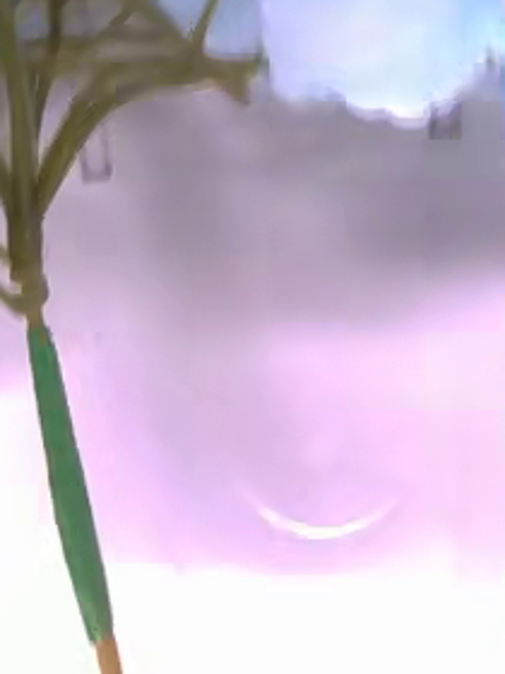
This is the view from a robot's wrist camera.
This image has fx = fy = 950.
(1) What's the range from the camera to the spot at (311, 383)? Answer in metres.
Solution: Its depth is about 0.165 metres.
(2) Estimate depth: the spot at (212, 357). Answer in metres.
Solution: That's 0.168 metres.
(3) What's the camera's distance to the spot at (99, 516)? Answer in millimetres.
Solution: 181 millimetres.
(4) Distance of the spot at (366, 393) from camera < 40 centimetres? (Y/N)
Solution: Y.
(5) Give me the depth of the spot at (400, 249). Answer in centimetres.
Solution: The spot at (400, 249) sits about 15.5 centimetres away.
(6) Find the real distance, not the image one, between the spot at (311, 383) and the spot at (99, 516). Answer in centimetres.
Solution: Straight line: 5.0 centimetres.
